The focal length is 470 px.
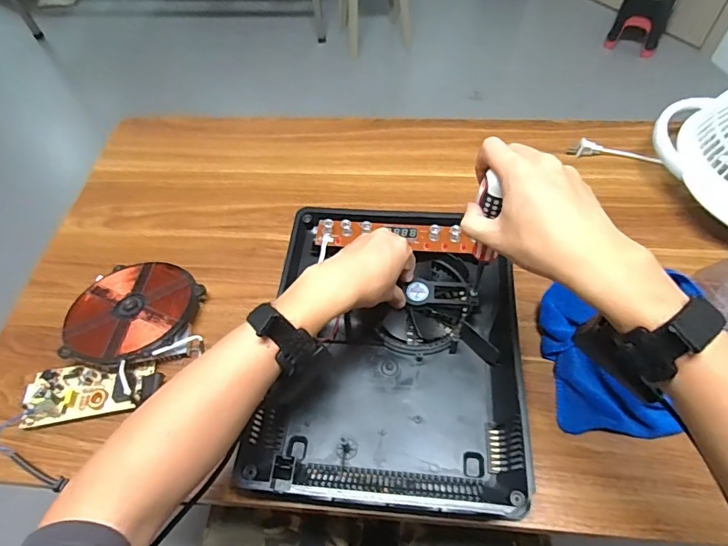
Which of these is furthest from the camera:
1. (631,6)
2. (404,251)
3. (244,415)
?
(631,6)

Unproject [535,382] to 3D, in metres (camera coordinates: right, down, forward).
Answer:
(0.192, 0.123, 0.524)

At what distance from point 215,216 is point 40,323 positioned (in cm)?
26.2

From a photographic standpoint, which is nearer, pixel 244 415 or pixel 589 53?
pixel 244 415

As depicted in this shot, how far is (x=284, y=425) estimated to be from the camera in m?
0.499

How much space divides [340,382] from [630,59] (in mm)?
2365

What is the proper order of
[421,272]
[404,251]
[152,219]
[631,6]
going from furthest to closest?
[631,6] > [152,219] > [421,272] > [404,251]

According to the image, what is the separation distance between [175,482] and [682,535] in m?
0.456

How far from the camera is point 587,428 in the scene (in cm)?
48.3

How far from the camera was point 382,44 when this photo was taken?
2.247 metres

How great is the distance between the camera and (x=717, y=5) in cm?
206.5

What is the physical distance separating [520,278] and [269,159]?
1.397 ft

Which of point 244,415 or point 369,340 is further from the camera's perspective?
point 369,340

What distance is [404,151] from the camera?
2.440 feet

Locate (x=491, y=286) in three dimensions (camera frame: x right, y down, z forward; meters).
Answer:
(0.153, 0.016, 0.561)

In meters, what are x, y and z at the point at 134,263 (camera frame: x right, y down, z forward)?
(-0.316, -0.013, 0.645)

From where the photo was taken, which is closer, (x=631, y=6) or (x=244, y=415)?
(x=244, y=415)

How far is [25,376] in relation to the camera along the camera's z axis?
22.42 inches

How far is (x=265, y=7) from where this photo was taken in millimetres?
2289

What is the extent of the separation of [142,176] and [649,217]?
29.56 inches

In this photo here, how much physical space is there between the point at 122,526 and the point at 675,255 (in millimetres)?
665

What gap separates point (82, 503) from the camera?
11.94 inches

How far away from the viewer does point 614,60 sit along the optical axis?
218.6 cm
